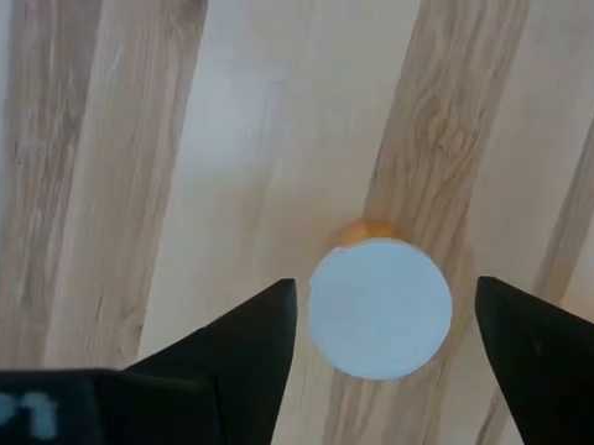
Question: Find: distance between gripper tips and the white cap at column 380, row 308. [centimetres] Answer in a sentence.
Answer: Measured from the fingertips, the white cap at column 380, row 308 is 1.7 cm away.

